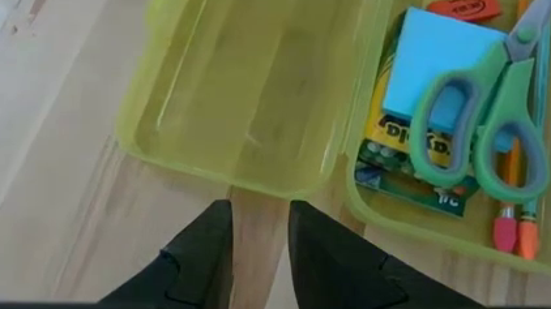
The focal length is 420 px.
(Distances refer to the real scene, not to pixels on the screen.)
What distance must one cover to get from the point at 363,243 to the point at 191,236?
0.109 feet

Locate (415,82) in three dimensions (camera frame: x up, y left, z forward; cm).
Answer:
(4.2, -8.2, 25.9)

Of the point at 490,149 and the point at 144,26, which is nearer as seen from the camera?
the point at 490,149

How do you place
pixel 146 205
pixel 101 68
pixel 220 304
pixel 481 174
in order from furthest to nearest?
pixel 101 68, pixel 146 205, pixel 481 174, pixel 220 304

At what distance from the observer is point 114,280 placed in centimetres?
24.6

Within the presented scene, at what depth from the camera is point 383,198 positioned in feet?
0.897

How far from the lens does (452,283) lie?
26.3 cm

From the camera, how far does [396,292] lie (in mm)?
65

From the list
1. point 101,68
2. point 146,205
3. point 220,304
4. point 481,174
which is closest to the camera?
point 220,304

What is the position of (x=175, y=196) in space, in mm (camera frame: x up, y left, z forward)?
(-27, 64, 264)

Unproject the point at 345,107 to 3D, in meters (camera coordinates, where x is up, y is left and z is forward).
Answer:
(0.032, -0.046, 0.292)

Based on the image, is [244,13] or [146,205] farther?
[244,13]

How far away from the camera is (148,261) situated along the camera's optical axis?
251mm

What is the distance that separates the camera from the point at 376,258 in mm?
76

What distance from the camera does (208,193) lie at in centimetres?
26.7

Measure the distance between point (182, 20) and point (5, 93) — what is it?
0.442 feet

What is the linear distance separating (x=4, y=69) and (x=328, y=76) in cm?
22.9

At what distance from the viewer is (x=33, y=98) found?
0.903 ft

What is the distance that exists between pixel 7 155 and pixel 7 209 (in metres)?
0.036

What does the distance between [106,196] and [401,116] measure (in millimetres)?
186

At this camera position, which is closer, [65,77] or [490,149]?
[490,149]

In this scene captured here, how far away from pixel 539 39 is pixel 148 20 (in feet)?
0.836

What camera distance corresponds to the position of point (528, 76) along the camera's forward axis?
250 millimetres
